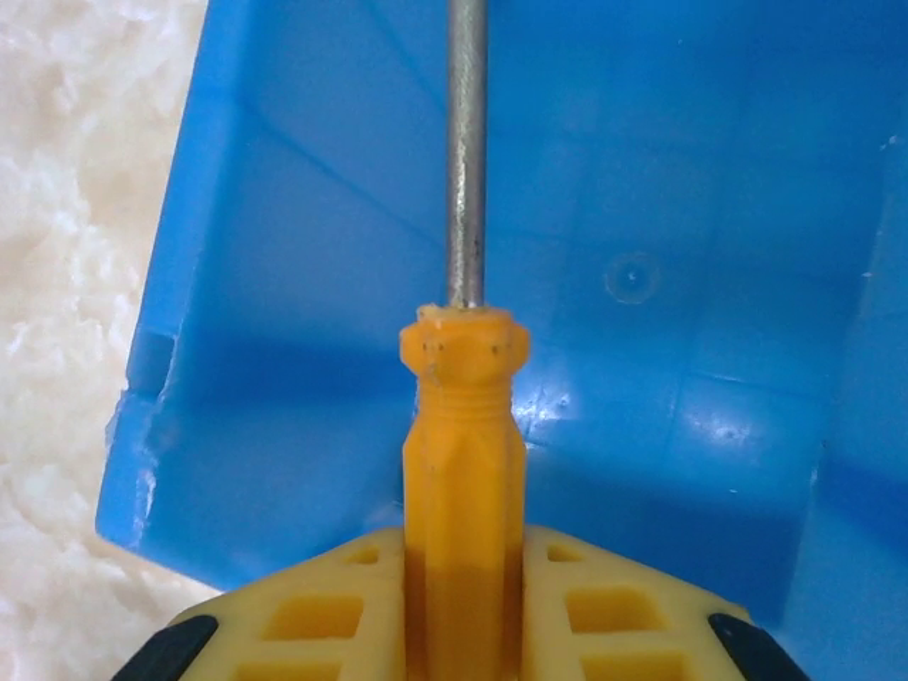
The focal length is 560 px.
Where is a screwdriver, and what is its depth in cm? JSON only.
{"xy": [464, 348], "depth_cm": 7.1}
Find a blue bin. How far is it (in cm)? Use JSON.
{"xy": [698, 162], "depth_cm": 17.4}
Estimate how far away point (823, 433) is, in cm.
15.9
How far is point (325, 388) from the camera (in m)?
0.138
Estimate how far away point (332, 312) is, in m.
0.134
